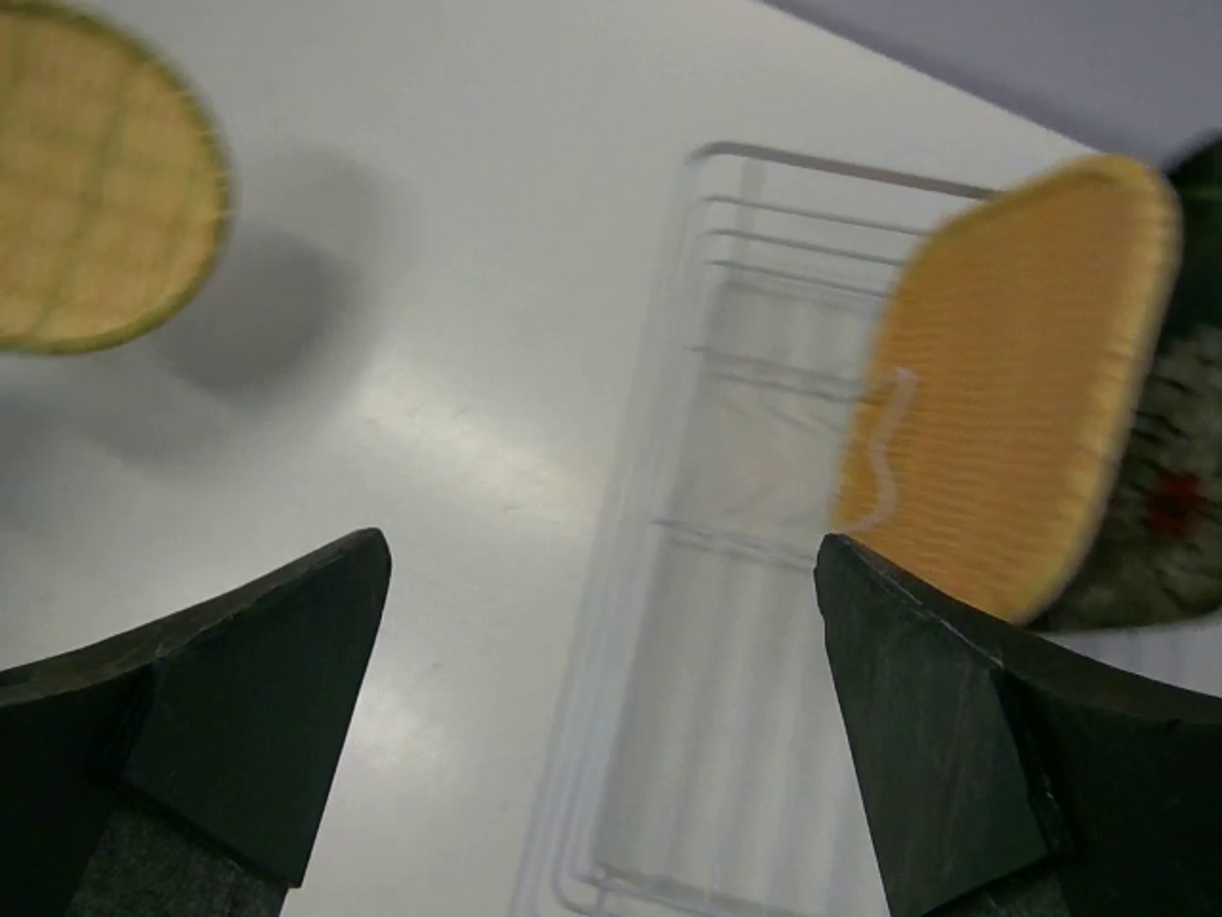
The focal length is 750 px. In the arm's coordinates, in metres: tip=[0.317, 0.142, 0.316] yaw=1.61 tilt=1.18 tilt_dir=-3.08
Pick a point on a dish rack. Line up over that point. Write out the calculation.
Dish rack: pixel (697, 793)
Where the gripper would land: (643, 643)
Gap right in the image: about 0.029 m
Gap up in the image: about -0.079 m
Image right, in the arm's axes = (cos(yaw), sin(yaw)) = (cos(1.61), sin(1.61)) = (-0.039, 0.999)
Image up, in the arm's axes = (-sin(yaw), cos(yaw)) = (-0.999, -0.039)
Move = gap right * image right + gap up * image up = 0.029 * (-0.039, 0.999) + (-0.079) * (-0.999, -0.039) = (0.078, 0.032) m
Target = tip + move = (0.317, 0.142) + (0.078, 0.032) = (0.395, 0.174) m
Distance to move = sqrt(0.078^2 + 0.032^2) = 0.084 m
Lined up before moving (within 0.02 m)? 0.084 >= 0.02, so no
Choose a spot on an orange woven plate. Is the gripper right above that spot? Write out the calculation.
Orange woven plate: pixel (1024, 316)
Where the gripper would land: (643, 643)
Gap right in the image: about 0.163 m
Gap up in the image: about 0.123 m
Image right, in the arm's axes = (cos(yaw), sin(yaw)) = (cos(1.61), sin(1.61)) = (-0.039, 0.999)
Image up, in the arm's axes = (-sin(yaw), cos(yaw)) = (-0.999, -0.039)
Move = gap right * image right + gap up * image up = 0.163 * (-0.039, 0.999) + 0.123 * (-0.999, -0.039) = (-0.129, 0.158) m
Target = tip + move = (0.317, 0.142) + (-0.129, 0.158) = (0.188, 0.300) m
Distance to move = sqrt((-0.129)^2 + 0.158^2) = 0.204 m
Lined up (within 0.02 m)? 0.204 >= 0.02, so no
